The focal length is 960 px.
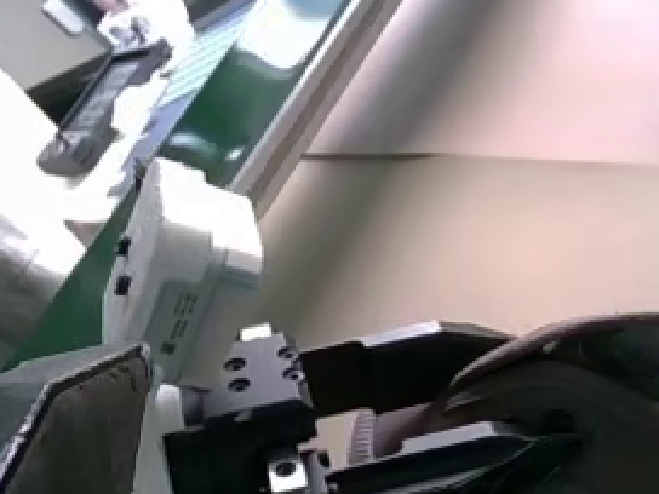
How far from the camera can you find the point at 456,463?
0.24 meters

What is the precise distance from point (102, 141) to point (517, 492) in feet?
2.55

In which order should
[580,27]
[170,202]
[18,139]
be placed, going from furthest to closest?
[18,139] > [580,27] > [170,202]

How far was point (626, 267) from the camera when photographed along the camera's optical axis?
325 millimetres

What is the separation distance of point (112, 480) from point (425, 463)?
6.55 inches

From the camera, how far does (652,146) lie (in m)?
0.35

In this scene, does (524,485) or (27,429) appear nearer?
(27,429)

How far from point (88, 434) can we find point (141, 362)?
0.02 metres

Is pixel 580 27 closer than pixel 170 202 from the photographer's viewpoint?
No

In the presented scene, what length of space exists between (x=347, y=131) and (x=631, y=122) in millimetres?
184

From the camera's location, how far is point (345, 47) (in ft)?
1.51

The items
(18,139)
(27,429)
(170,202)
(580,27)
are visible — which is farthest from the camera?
(18,139)

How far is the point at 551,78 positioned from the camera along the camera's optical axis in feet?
1.40

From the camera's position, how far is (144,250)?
0.783 feet

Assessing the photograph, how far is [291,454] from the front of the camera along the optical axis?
0.25 m

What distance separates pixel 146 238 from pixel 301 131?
8.37 inches

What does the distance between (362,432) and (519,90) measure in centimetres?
20.2

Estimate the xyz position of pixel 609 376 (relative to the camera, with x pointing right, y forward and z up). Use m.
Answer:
(0.070, 0.235, -0.032)

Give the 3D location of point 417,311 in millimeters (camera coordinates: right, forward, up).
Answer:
(36, 389, -26)

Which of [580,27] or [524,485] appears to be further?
[580,27]

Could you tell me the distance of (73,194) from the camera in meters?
0.94

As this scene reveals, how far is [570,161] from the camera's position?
38.3 cm

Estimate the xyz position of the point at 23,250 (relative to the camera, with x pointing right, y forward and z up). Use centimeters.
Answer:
(-27.2, 87.0, -0.4)
